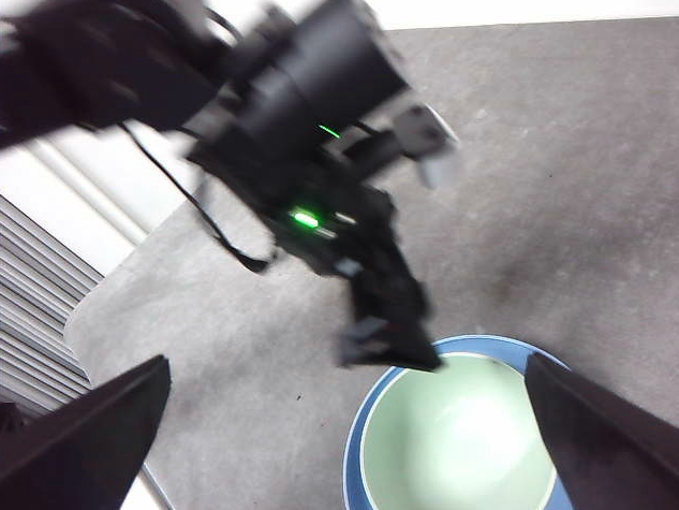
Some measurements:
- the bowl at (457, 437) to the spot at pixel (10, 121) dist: 35.7cm
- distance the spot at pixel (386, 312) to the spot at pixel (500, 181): 33.2cm
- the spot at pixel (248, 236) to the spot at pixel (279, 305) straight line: 16.3cm
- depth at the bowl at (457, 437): 38.4cm
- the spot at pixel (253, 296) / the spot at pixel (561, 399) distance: 53.6cm
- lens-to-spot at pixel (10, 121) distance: 22.3cm
